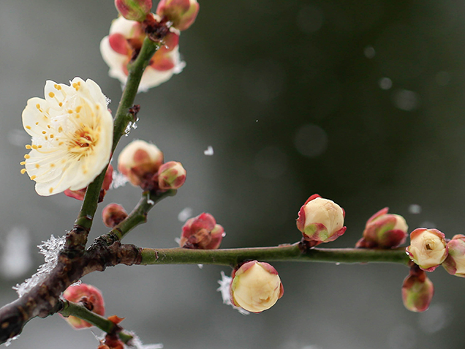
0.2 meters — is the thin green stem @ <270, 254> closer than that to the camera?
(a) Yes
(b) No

a

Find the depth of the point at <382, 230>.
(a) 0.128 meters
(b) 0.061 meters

a

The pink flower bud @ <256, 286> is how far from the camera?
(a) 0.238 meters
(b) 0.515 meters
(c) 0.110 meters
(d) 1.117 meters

c

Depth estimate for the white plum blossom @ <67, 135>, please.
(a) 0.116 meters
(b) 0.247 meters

a

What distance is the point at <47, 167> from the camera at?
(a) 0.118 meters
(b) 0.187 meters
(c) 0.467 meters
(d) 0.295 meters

a

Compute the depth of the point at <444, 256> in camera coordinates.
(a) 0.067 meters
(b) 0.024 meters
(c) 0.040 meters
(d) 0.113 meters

d

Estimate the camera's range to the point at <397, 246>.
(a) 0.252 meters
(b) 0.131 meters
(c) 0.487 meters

b

